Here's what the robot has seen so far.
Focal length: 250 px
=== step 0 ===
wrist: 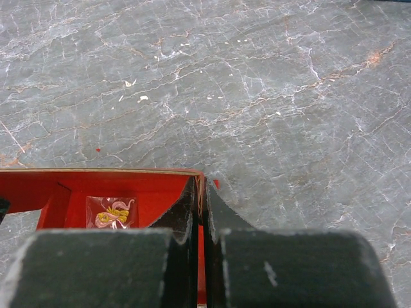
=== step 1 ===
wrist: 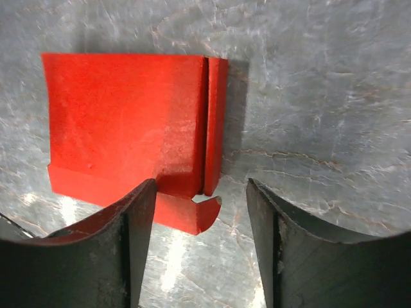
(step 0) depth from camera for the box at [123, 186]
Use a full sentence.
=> The box at [123, 186] sits 200 mm from the camera.
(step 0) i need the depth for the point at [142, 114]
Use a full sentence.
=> The distance between the camera and the point at [142, 114] comes out to 240 mm.
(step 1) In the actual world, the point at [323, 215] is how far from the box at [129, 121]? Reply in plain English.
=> Straight-line distance, the point at [323, 215] to the box at [129, 121]: 132 mm.
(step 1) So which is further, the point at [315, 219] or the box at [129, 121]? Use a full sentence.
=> Of the two, the point at [315, 219] and the box at [129, 121], the farther is the box at [129, 121].
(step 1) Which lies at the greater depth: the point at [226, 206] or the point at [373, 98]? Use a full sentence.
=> Of the point at [226, 206] and the point at [373, 98], the more distant from the viewpoint is the point at [226, 206].
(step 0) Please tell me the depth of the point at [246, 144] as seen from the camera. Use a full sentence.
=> Along the camera's viewing axis, the point at [246, 144] is 221 mm out.
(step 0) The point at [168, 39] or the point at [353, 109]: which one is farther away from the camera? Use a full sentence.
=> In terms of distance to the camera, between the point at [168, 39] and the point at [353, 109] the larger belongs to the point at [168, 39].
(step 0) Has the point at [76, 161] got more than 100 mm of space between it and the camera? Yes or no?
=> Yes
